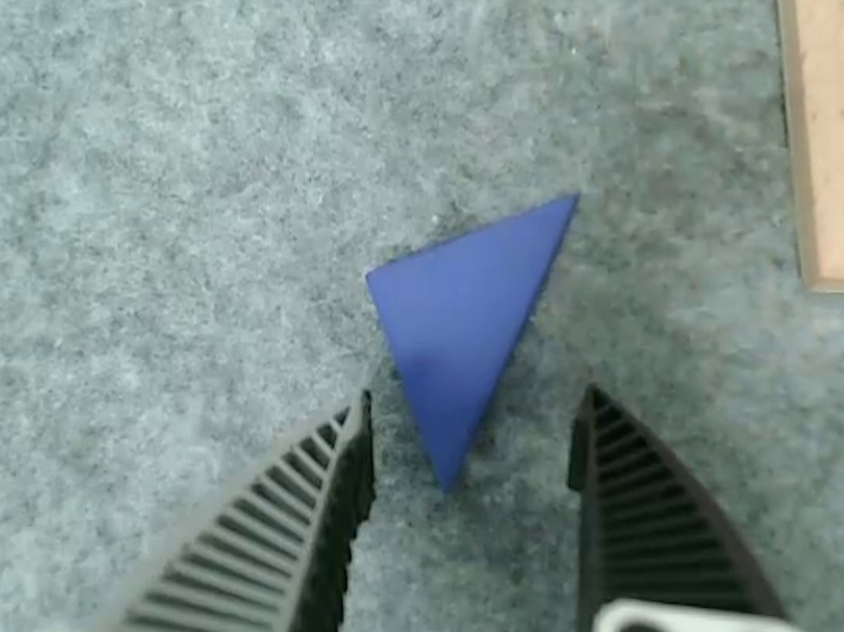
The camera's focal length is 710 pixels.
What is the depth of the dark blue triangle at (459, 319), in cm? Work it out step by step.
Physical size: about 2.9 cm
Opposite edges: (367, 278), (518, 345)
Size in the image = sqrt((518 - 367)^2 + (345 - 278)^2) = 165 px
Distance = focal length * physical size / size in the image = 710 * 2.9 / 165 = 12.5 cm
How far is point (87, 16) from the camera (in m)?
0.140
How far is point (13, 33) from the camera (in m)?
0.141
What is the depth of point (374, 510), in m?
0.131
